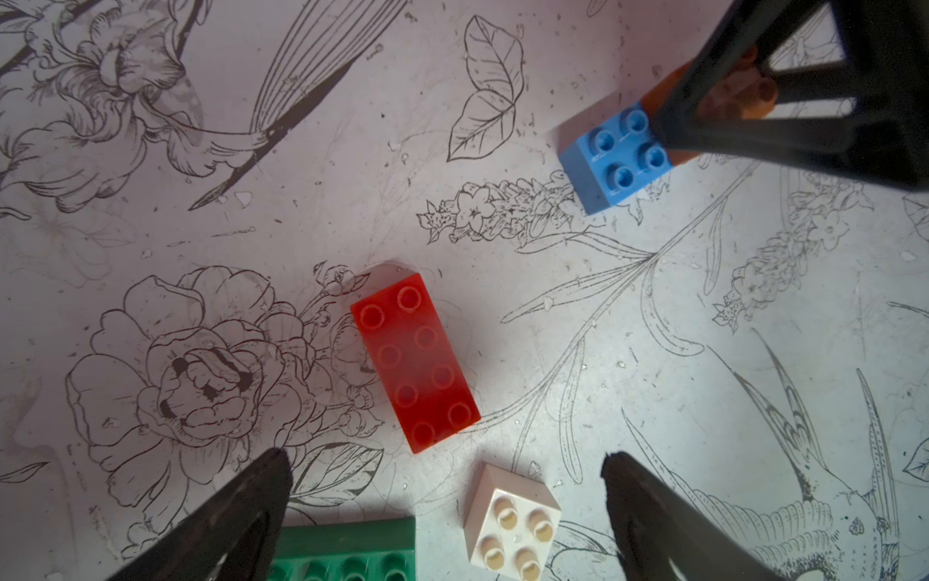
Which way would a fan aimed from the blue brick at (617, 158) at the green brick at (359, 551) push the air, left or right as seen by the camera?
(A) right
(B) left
(B)
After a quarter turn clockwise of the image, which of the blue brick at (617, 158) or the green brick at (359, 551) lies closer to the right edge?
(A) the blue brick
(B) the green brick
(A)
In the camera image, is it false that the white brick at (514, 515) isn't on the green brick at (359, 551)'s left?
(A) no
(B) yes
(A)
